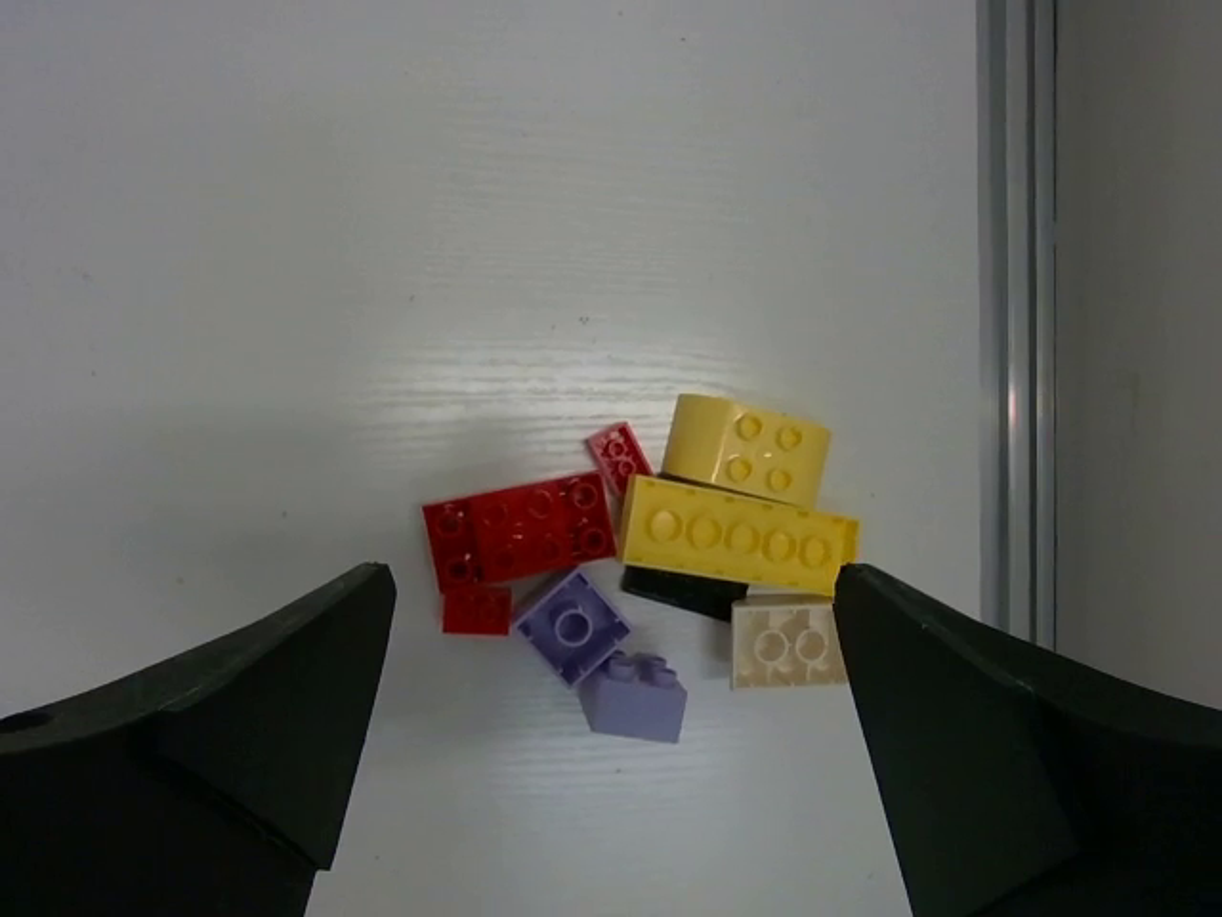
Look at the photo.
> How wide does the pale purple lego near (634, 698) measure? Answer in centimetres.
3.9
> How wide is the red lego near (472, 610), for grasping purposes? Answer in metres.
0.024
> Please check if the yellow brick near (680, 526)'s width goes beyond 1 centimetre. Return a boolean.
True
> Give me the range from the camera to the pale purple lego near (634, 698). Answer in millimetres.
259
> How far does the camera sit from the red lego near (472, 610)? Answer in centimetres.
26.8
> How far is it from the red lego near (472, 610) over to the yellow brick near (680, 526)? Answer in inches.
3.1
